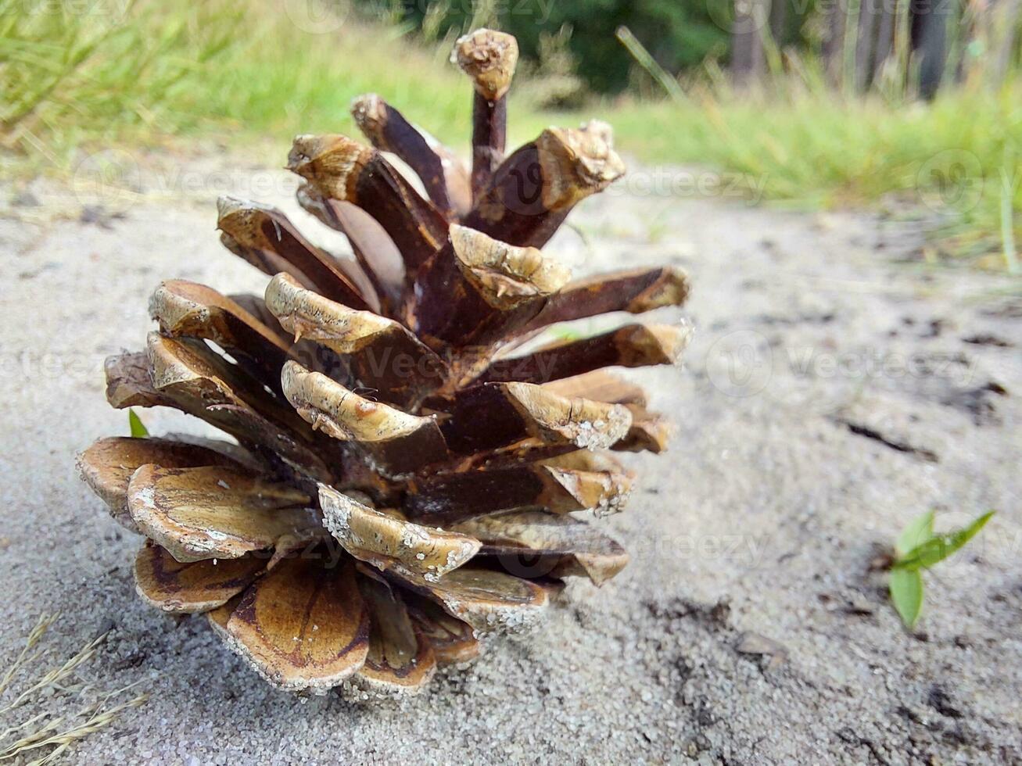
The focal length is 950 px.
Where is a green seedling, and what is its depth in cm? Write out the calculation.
Position in the image: (921, 559)
Endpoints: (893, 603), (987, 510)
Apparent size = sqrt((987 - 893)**2 + (603 - 510)**2) = 132 px
Physical size ~ 2.0 cm
Depth = focal length * physical size / apparent size = 950 * 2.0 / 132 = 14.4 cm
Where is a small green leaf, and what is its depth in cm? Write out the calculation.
Position in the image: (941, 545)
Endpoints: (894, 568), (994, 513)
Apparent size = sqrt((994 - 894)**2 + (568 - 513)**2) = 114 px
Physical size ~ 1.7 cm
Depth = focal length * physical size / apparent size = 950 * 1.7 / 114 = 14.2 cm
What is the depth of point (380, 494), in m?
0.120
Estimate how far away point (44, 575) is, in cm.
12.8
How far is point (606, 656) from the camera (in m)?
0.134
